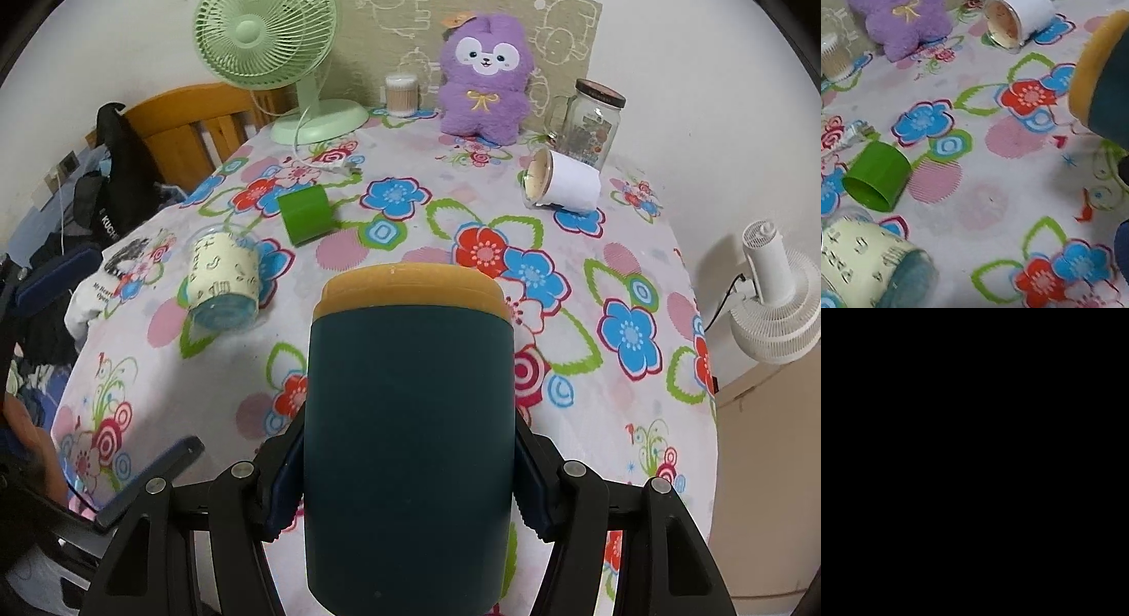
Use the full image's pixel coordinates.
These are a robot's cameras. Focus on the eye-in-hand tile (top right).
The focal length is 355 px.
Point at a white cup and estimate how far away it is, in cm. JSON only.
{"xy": [1020, 17], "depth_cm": 42.2}
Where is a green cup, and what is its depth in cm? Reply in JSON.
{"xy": [879, 175], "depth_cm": 29.6}
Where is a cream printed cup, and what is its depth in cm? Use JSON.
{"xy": [870, 276], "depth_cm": 19.3}
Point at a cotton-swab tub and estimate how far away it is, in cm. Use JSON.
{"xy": [833, 57], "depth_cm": 56.1}
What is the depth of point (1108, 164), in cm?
27.1
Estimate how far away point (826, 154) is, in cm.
41.5
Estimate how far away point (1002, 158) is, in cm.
31.8
